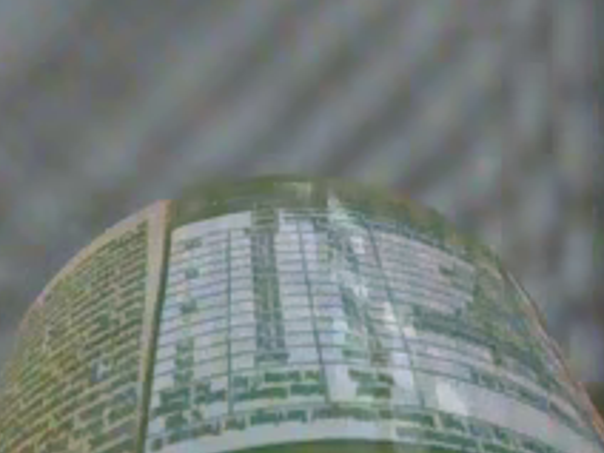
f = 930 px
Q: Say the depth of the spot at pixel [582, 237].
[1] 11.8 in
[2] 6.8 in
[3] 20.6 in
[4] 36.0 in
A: [1]
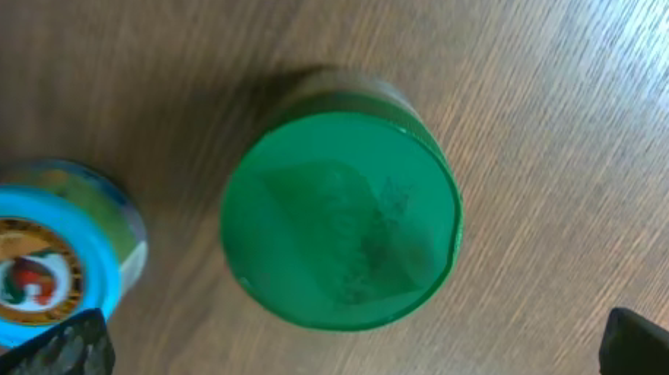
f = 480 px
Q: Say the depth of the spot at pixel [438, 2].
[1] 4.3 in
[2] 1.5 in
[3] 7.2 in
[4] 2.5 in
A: [3]
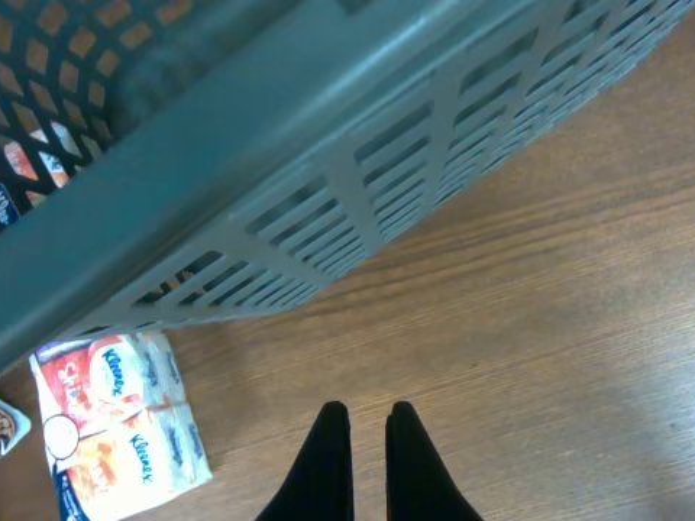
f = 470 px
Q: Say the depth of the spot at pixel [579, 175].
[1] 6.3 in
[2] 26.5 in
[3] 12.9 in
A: [3]
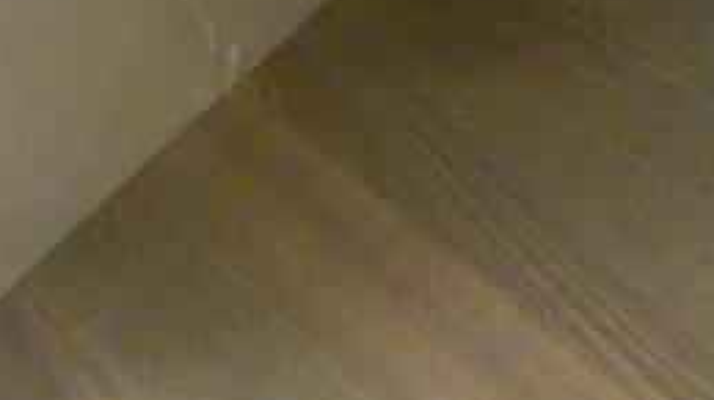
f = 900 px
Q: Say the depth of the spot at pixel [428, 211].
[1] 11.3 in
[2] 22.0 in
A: [2]
